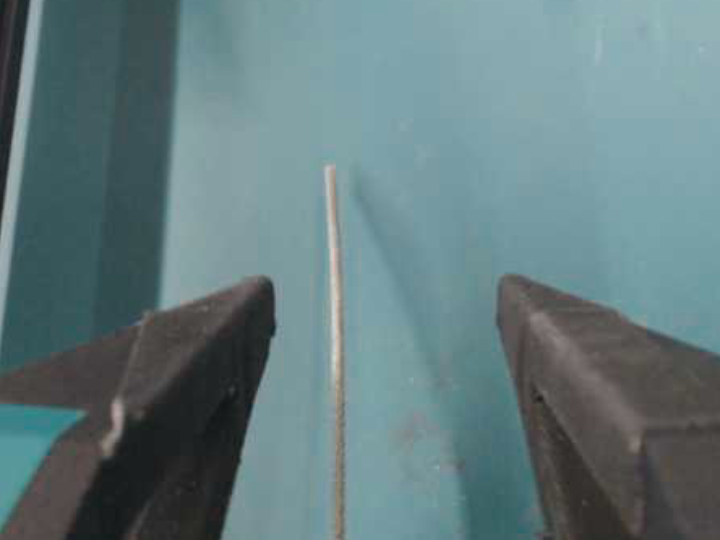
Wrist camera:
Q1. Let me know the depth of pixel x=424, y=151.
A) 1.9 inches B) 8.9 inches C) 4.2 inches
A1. B

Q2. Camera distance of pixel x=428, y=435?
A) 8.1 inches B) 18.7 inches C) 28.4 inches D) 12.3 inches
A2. A

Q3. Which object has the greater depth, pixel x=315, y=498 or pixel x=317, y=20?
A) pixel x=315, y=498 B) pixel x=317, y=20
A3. B

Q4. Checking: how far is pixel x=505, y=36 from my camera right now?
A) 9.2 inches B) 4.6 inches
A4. A

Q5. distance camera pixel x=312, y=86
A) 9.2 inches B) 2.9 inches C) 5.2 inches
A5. A

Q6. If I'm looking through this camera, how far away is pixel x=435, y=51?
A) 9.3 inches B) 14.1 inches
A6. A

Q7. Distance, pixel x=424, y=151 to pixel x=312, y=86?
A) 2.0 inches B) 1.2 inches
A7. B

